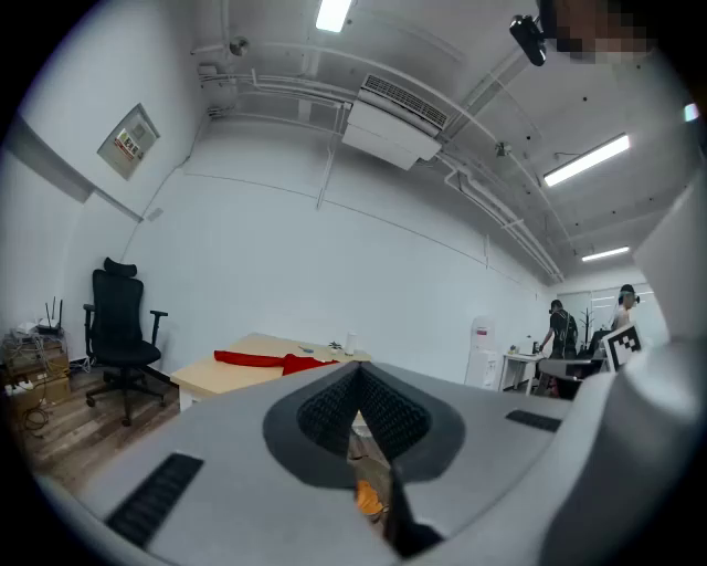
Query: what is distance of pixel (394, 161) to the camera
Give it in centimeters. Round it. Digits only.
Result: 167
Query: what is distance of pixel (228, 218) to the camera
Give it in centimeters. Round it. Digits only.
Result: 127
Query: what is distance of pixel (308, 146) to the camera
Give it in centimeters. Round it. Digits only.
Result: 159
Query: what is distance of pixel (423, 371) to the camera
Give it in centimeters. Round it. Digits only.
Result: 168
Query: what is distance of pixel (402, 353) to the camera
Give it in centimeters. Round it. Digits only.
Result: 163
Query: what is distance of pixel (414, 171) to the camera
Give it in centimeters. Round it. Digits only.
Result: 204
